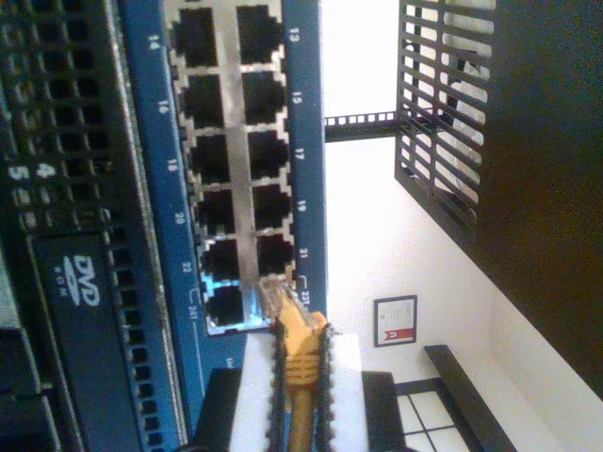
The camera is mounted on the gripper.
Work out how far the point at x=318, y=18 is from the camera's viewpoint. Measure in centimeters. About 13.0 cm from the camera.
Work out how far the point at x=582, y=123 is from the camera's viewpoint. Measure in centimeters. About 28.1 cm from the camera.
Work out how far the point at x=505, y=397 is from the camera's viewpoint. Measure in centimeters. About 386.9 cm from the camera.
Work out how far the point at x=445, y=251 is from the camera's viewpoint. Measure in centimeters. About 389.2 cm from the camera.
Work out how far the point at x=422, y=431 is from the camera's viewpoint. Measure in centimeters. About 361.9 cm from the camera.
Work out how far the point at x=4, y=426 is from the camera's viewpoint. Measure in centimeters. About 14.7 cm from the camera.
